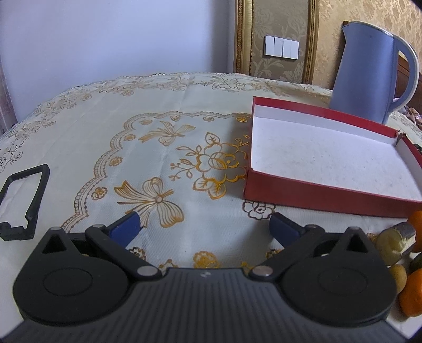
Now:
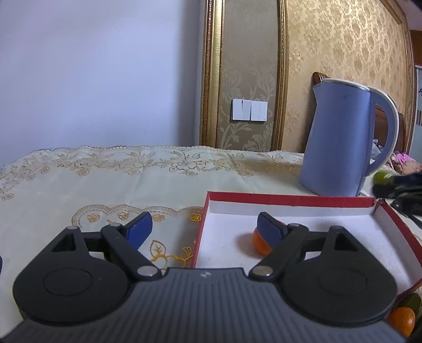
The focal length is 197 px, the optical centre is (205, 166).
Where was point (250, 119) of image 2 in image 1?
[281, 56]
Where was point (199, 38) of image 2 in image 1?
out of view
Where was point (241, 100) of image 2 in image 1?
[274, 38]
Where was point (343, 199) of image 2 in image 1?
[368, 122]
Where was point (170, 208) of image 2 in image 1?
[218, 113]
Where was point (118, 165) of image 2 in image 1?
[162, 85]
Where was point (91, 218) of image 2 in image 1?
[144, 122]
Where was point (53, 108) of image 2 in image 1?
[85, 50]
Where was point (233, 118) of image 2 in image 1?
[266, 53]
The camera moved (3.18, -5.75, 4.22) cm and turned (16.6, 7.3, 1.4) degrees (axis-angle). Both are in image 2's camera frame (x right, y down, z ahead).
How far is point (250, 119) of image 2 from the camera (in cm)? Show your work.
Match in image 1: (281, 56)
Lens distortion: too large to triangulate
Depth by eye: about 83.2 cm
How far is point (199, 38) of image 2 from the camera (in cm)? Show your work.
Match in image 1: out of view, so can't triangulate
Depth by eye: about 70.6 cm
